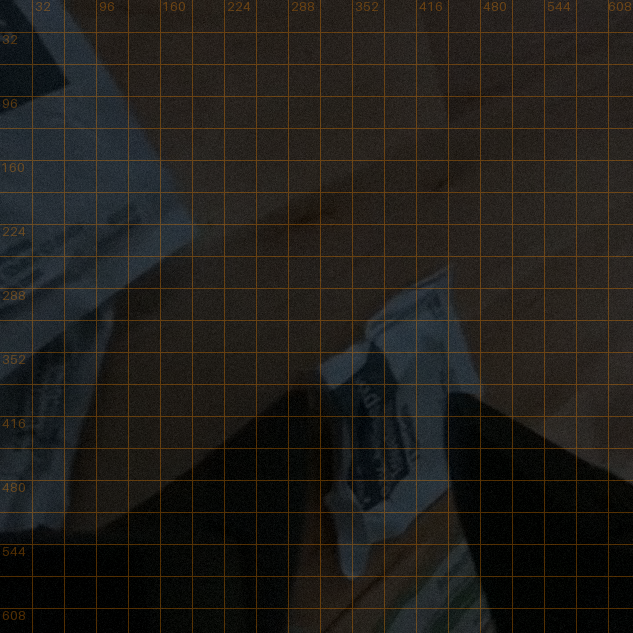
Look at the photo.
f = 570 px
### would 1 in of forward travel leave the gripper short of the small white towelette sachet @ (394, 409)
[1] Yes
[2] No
2

